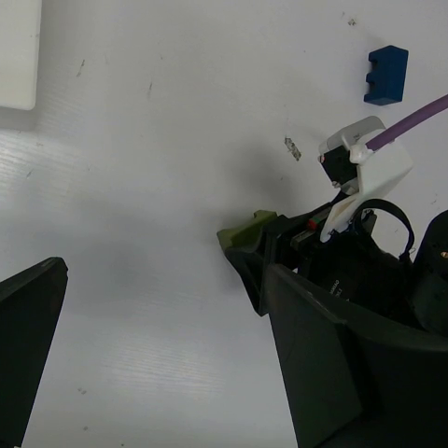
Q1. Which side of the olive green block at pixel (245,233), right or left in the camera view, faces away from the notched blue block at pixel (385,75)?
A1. Left.

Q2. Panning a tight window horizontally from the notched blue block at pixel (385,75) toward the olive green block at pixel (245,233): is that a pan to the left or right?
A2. Left.

